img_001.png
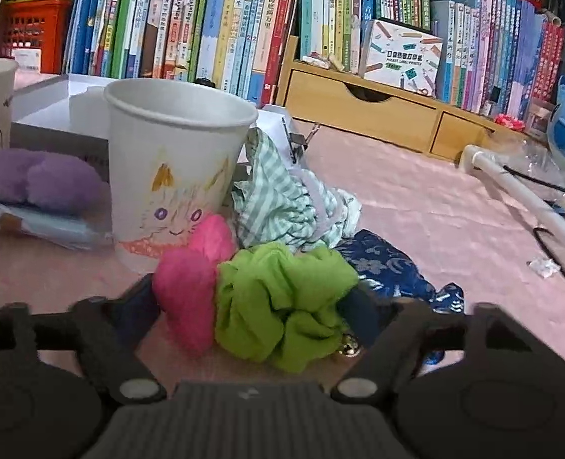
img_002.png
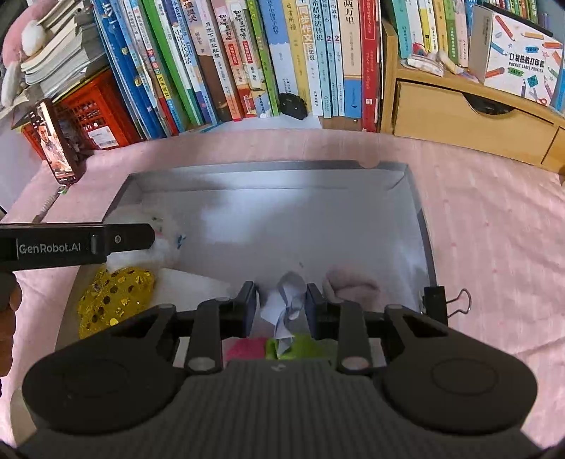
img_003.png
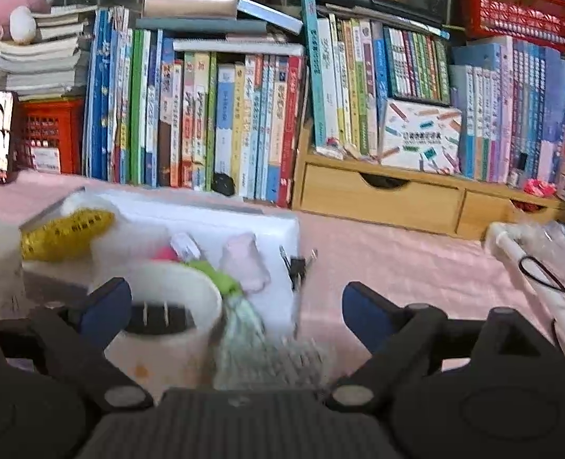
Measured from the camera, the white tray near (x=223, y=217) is 49.0 cm away.
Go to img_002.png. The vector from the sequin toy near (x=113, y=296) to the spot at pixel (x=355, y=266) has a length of 17.7 cm.
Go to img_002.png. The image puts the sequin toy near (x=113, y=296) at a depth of 14.6 cm.
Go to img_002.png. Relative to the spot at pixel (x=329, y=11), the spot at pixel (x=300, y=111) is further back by 11.6 cm.
